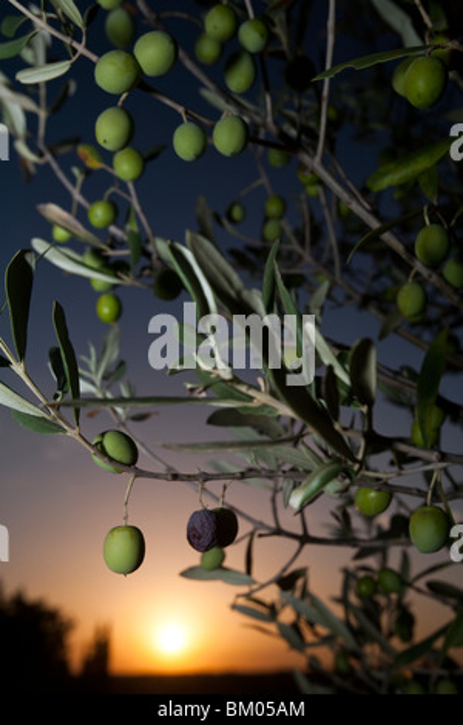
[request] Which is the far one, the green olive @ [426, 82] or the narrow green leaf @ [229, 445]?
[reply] the green olive
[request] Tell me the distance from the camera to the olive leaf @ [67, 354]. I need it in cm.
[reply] roughly 38.5 centimeters
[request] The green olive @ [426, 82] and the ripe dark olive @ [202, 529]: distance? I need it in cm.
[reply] roughly 22.6 centimeters
